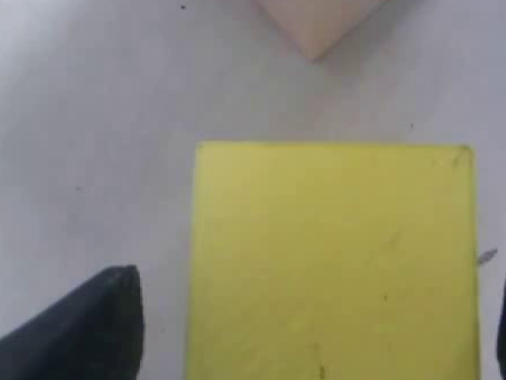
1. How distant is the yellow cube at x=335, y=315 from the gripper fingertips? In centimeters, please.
About 0.9 cm
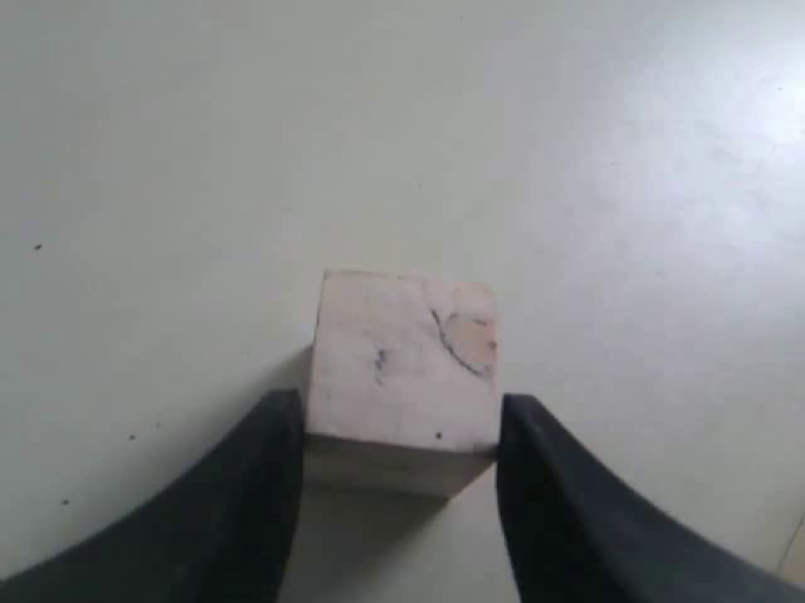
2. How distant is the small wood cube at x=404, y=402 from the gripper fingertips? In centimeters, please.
About 1.2 cm
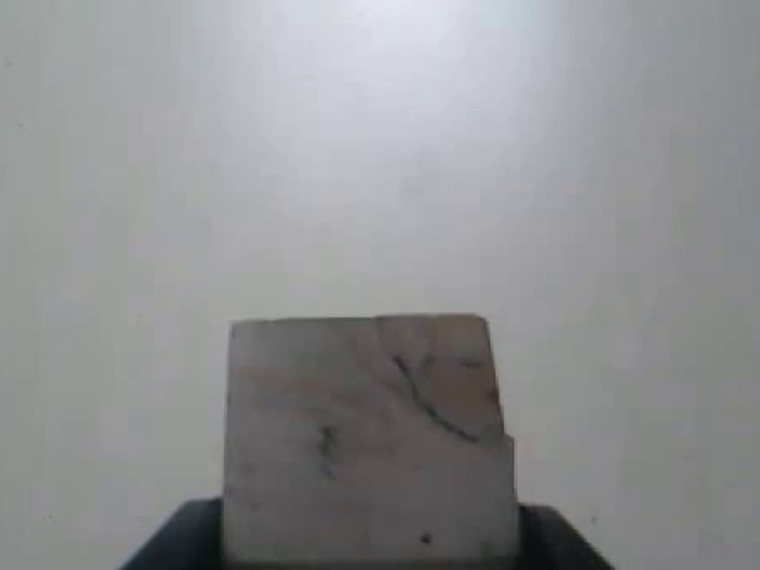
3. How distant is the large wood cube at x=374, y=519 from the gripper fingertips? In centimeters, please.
About 1.7 cm
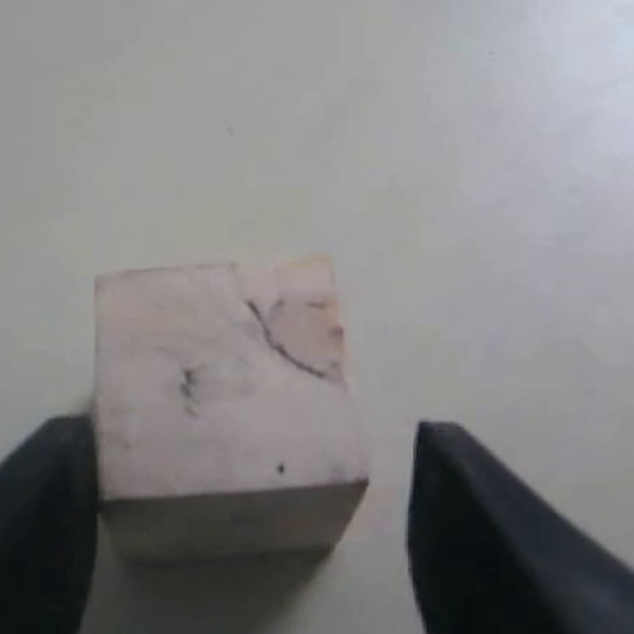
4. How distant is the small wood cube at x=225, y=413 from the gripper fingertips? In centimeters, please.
About 1.5 cm
